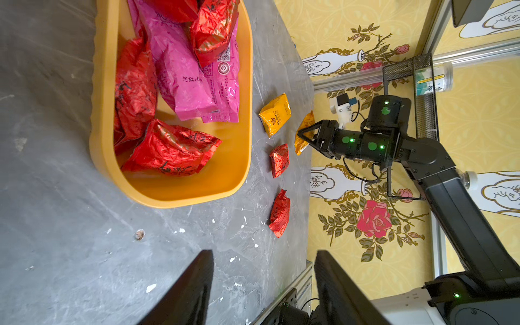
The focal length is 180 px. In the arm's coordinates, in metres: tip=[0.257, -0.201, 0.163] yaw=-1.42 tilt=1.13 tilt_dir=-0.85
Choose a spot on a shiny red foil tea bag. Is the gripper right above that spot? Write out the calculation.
Shiny red foil tea bag: pixel (280, 161)
Going straight down, the gripper lands at: (117, 218)
Offset right in the image: about 0.308 m
Offset up in the image: about 0.054 m
Image right, in the arm's axes = (cos(yaw), sin(yaw)) = (cos(-1.42), sin(-1.42)) = (0.150, -0.989)
Image up, in the arm's axes = (-sin(yaw), cos(yaw)) = (0.989, 0.150)
Move = offset right * image right + offset up * image up = 0.308 * (0.150, -0.989) + 0.054 * (0.989, 0.150) = (0.100, -0.297) m
Target = tip + move = (0.257, -0.201) + (0.100, -0.297) = (0.357, -0.498) m
Length of the move = sqrt(0.100^2 + (-0.297)^2) = 0.313 m
Lined up (within 0.02 m)? 0.313 >= 0.02, so no
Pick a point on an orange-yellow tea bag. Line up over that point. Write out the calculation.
Orange-yellow tea bag: pixel (275, 113)
Going straight down, the gripper lands at: (117, 218)
Offset right in the image: about 0.280 m
Offset up in the image: about 0.155 m
Image right, in the arm's axes = (cos(yaw), sin(yaw)) = (cos(-1.42), sin(-1.42)) = (0.150, -0.989)
Image up, in the arm's axes = (-sin(yaw), cos(yaw)) = (0.989, 0.150)
Move = offset right * image right + offset up * image up = 0.280 * (0.150, -0.989) + 0.155 * (0.989, 0.150) = (0.195, -0.254) m
Target = tip + move = (0.257, -0.201) + (0.195, -0.254) = (0.452, -0.455) m
Length of the move = sqrt(0.195^2 + (-0.254)^2) = 0.320 m
Lined up before the move (within 0.02 m)? 0.320 >= 0.02, so no
